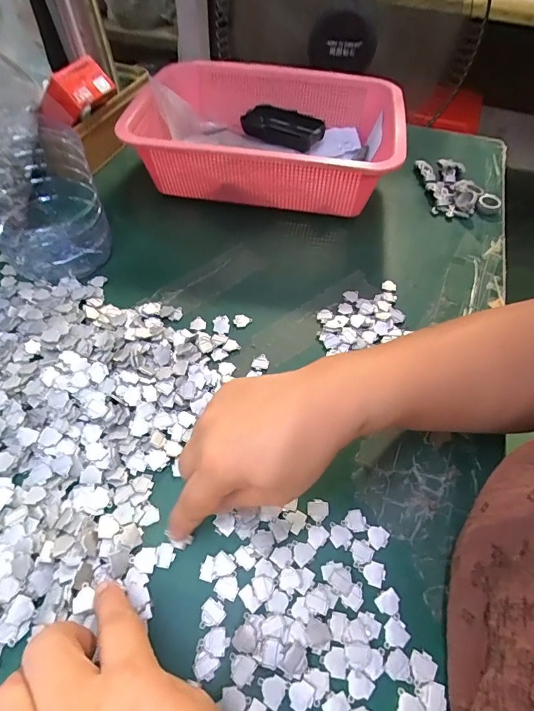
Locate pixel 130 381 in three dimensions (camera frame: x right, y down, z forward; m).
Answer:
(-0.105, 0.020, 0.311)

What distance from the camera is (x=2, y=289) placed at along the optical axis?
383mm

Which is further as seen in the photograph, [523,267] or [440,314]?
[523,267]

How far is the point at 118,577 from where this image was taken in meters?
0.245

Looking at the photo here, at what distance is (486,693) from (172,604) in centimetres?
16.6

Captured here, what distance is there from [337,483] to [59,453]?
197mm

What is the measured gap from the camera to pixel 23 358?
31.8 centimetres

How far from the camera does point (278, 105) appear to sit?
1.732ft

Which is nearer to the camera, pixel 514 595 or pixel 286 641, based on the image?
pixel 514 595

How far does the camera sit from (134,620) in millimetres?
206

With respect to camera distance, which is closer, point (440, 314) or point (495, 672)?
point (495, 672)

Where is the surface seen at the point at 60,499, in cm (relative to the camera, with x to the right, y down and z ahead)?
(-13.9, 9.7, 27.1)

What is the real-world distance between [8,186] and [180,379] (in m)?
0.300

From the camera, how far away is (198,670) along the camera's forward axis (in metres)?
0.222

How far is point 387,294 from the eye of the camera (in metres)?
0.396

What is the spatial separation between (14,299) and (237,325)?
8.08 inches

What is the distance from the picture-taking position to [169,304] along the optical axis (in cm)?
38.3

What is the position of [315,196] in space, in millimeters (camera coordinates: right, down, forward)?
(52, -172, 436)

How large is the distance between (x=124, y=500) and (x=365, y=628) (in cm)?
16.9

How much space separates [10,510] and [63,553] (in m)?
0.054

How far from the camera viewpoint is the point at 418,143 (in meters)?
0.569

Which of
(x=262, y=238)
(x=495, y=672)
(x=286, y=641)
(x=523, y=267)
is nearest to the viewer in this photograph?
(x=495, y=672)

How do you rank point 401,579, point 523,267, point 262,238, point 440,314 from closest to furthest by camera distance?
point 401,579 → point 440,314 → point 262,238 → point 523,267
